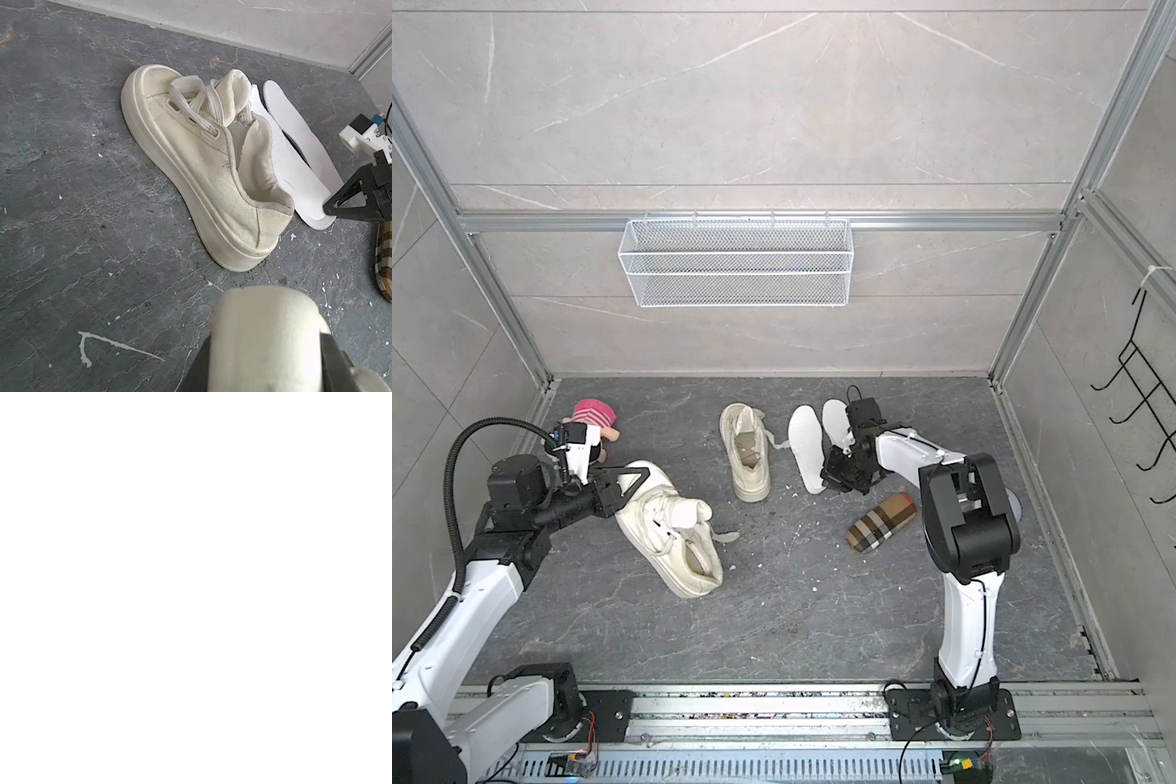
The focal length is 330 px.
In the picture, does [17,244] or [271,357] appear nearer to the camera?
[271,357]

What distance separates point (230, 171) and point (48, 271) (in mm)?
165

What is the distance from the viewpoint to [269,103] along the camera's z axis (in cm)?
52.9

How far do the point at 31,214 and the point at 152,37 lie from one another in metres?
0.303

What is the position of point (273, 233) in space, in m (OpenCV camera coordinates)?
(0.078, 0.034, 0.316)

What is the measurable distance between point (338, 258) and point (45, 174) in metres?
0.360

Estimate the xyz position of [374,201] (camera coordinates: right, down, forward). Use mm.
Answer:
(223, 7, 370)

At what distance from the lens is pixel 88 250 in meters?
0.312

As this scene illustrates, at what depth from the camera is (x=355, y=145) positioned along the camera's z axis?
16.91 inches

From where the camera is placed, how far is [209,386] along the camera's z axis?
0.077 metres

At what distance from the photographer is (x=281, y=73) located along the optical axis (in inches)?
24.32

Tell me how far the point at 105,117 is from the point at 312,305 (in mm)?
346

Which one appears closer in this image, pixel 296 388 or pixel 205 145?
pixel 296 388

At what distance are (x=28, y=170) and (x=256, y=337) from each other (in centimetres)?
29.8

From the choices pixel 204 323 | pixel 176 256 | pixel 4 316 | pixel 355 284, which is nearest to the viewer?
pixel 4 316

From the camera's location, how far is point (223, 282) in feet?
1.137

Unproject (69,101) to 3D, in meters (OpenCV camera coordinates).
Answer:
(-0.127, -0.095, 0.380)

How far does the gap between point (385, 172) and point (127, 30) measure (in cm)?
39.1

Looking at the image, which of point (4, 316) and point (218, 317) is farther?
point (4, 316)

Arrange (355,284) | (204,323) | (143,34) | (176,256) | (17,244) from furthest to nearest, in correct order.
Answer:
(143,34) → (355,284) → (176,256) → (204,323) → (17,244)

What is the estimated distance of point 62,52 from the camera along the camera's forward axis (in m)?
0.410

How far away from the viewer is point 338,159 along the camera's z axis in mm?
558

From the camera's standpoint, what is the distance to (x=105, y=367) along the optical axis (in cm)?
27.5
